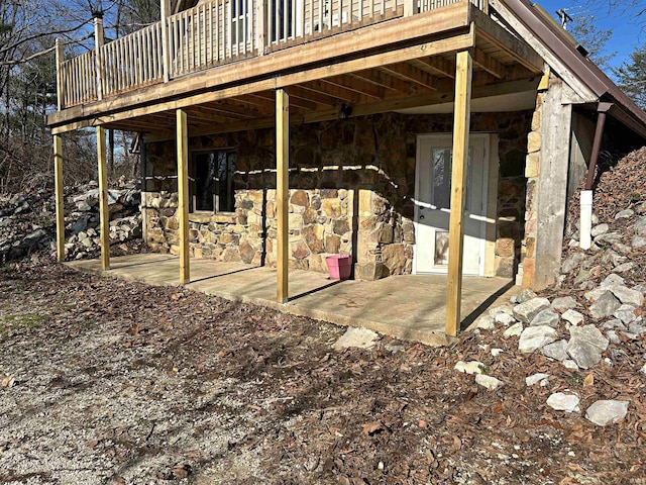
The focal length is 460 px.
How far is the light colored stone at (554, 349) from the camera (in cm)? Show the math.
Opposite edges: (540, 350), (566, 350)
True size: about 19.5 cm
Size in pixels = 566 - 540 = 26 px
Depth = focal length * true size / size in pixels = 460 * 19.5 / 26 = 345.0 cm
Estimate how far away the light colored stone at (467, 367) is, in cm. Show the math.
Opposite edges: (454, 367), (484, 367)
True size: about 22.8 cm
Size in pixels = 484 - 454 = 30 px
Depth = focal length * true size / size in pixels = 460 * 22.8 / 30 = 349.6 cm
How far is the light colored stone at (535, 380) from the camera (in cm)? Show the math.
Opposite edges: (525, 380), (548, 379)
True size: about 16.2 cm
Size in pixels = sqrt((548 - 525)^2 + (380 - 379)^2) = 23 px
Depth = focal length * true size / size in pixels = 460 * 16.2 / 23 = 324.0 cm
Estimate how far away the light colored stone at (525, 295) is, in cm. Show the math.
Opposite edges: (515, 302), (535, 293)
True size: about 21.6 cm
Size in pixels = sqrt((535 - 515)^2 + (302 - 293)^2) = 22 px
Depth = focal length * true size / size in pixels = 460 * 21.6 / 22 = 451.6 cm
